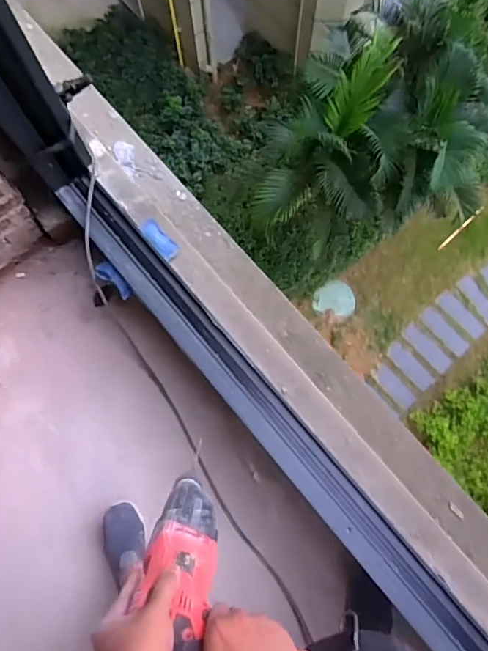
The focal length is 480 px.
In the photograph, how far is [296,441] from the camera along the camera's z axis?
3.682ft

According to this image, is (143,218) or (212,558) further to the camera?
(143,218)

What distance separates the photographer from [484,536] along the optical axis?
1.216 m

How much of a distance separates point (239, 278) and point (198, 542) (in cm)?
86.6

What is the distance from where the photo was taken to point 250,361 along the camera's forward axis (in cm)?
116.1

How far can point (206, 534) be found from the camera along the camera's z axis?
27.23 inches

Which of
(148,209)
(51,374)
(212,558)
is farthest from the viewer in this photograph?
(51,374)

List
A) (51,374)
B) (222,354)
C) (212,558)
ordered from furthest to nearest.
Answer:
1. (51,374)
2. (222,354)
3. (212,558)

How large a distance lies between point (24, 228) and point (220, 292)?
0.602 metres

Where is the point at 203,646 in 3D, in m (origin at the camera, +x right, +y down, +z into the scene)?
(-0.041, 0.331, 0.527)

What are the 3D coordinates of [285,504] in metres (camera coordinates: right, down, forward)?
(0.111, 0.464, 1.288)

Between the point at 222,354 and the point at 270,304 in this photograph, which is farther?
the point at 270,304

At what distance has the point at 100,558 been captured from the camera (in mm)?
1334

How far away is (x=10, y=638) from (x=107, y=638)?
3.223 feet

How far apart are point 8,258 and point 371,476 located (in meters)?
1.137

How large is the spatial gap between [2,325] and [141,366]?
431 mm

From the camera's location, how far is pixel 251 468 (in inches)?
52.38

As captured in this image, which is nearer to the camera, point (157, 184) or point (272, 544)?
point (272, 544)

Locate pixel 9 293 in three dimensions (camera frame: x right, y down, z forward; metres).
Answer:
(-0.694, -0.100, 1.456)

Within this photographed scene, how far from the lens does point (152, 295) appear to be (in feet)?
4.017

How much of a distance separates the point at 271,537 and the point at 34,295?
96.7cm

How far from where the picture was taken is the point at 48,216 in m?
1.361

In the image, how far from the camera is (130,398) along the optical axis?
141.4cm
